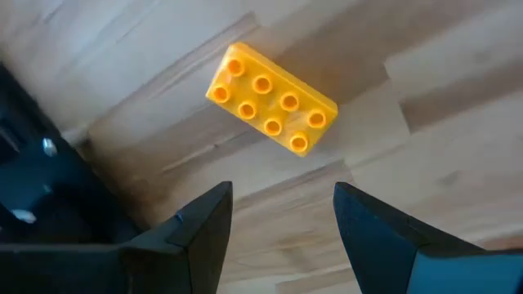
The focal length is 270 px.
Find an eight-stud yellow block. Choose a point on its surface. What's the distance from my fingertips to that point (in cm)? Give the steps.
Where the fingertips would meet: at (288, 195), depth ≈ 11.0 cm
Eight-stud yellow block: at (257, 91), depth ≈ 13.2 cm
Ahead = object depth − fingertip depth = 13.2 − 11.0 = 2.2 cm
Right of the fingertips ≈ -1.3 cm
Down from the fingertips ≈ -4.8 cm
Total distance = √(ahead² + right² + down²) = √(2.2² + (-1.3)² + (-4.8)²) = 5.4 cm
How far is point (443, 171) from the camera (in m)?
0.156
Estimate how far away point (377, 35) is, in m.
0.132
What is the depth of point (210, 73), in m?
0.158
